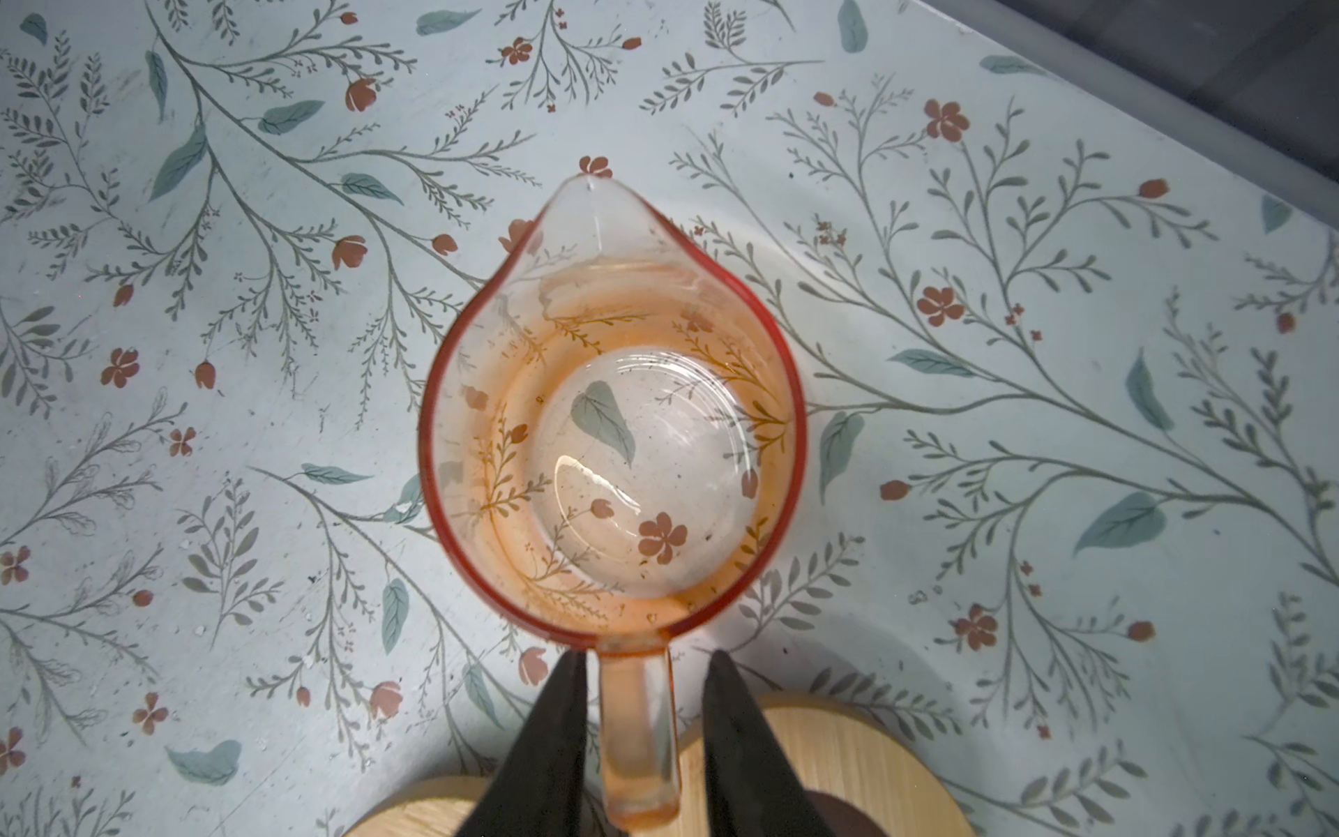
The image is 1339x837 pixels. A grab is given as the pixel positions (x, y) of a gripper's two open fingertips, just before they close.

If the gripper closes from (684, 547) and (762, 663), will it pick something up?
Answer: Yes

